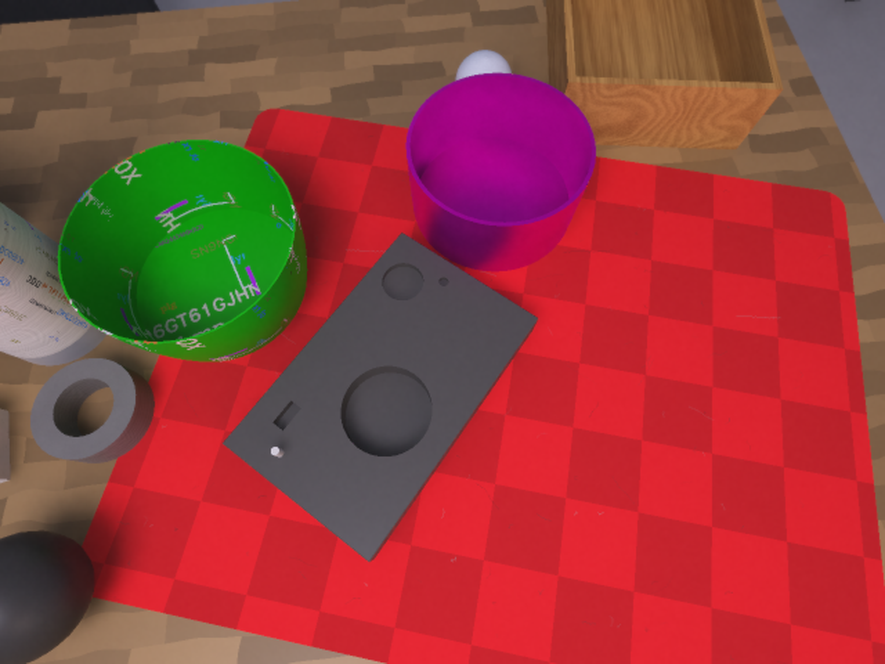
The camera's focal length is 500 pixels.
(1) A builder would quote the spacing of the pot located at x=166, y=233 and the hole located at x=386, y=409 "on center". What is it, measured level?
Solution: Roughly 13.7 cm
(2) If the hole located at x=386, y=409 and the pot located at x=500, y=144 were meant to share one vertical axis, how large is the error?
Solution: Roughly 15.9 cm
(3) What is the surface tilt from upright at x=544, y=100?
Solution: Roughly 1 deg
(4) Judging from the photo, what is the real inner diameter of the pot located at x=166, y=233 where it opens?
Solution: Roughly 12.0 cm
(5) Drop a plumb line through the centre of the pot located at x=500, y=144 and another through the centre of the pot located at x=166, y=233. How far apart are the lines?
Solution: Roughly 18.2 cm
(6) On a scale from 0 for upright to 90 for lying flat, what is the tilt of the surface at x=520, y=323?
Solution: Roughly 90 deg
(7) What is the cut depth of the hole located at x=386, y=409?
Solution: Roughly 1.3 cm
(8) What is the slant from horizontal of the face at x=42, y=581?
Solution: Roughly 51 deg
